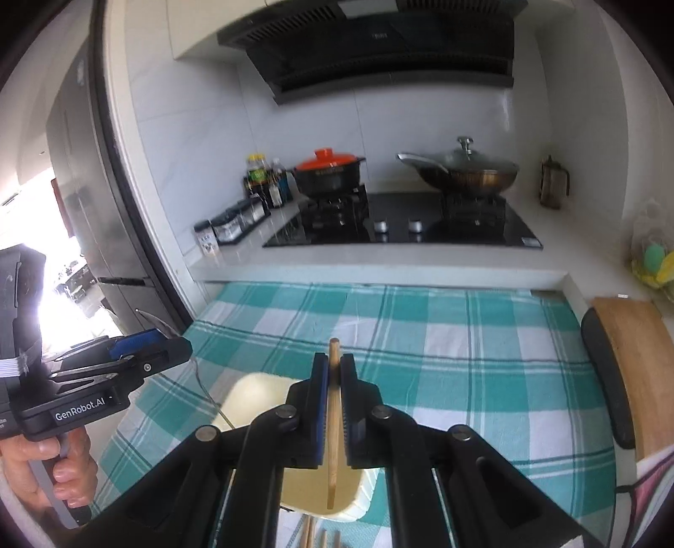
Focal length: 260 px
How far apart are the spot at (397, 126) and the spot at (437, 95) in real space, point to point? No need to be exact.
8 in
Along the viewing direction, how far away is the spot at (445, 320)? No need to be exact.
18 in
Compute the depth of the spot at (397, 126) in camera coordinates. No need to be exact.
32 in
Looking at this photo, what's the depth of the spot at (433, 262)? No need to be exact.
20 in
